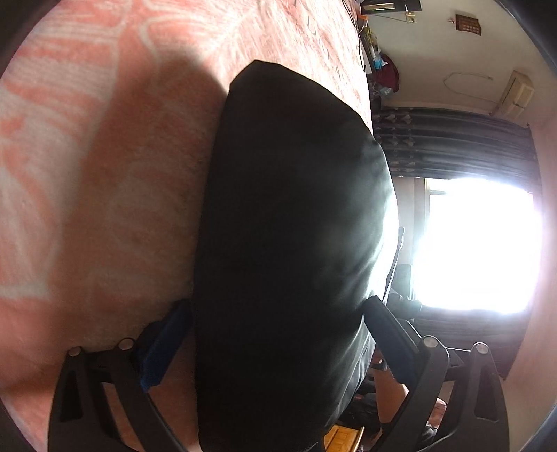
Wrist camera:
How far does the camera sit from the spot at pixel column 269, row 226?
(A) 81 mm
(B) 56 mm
A
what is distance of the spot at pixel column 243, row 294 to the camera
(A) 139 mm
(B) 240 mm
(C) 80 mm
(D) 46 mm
C
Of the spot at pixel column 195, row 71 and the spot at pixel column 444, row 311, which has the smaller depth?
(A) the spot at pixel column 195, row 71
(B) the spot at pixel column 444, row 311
A
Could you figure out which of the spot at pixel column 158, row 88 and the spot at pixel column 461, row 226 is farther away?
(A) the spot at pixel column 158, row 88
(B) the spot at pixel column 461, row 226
B
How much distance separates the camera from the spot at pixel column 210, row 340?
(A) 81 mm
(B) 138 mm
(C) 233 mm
A
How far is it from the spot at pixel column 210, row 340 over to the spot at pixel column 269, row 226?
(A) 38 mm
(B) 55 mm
B
